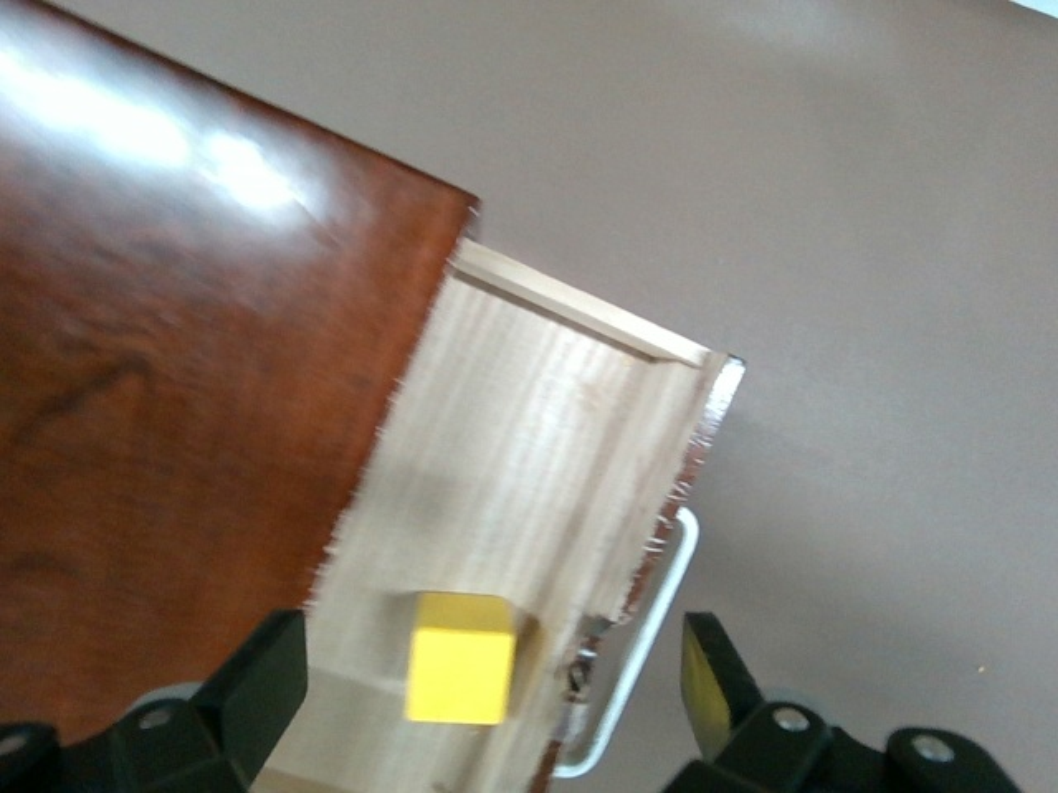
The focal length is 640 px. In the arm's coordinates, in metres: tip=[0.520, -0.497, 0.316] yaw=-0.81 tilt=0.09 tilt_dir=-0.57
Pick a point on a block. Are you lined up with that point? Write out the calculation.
Block: pixel (460, 658)
Spot straight below the gripper: (484, 491)
Offset right in the picture ≈ -0.014 m
Offset up in the picture ≈ -0.073 m
Picture right, in the arm's axes = (cos(yaw), sin(yaw)) = (cos(-0.81), sin(-0.81)) = (0.689, -0.724)
Picture up, in the arm's axes = (-sin(yaw), cos(yaw)) = (0.724, 0.689)
Move = offset right × picture right + offset up × picture up = -0.014 × (0.689, -0.724) + (-0.073) × (0.724, 0.689) = (-0.062, -0.040) m
Target = tip + move = (0.520, -0.497) + (-0.062, -0.040) = (0.458, -0.537) m
Length of the move = √((-0.062)² + (-0.040)²) = 0.074 m
Lined up (within 0.02 m)? 0.074 ≥ 0.02, so no
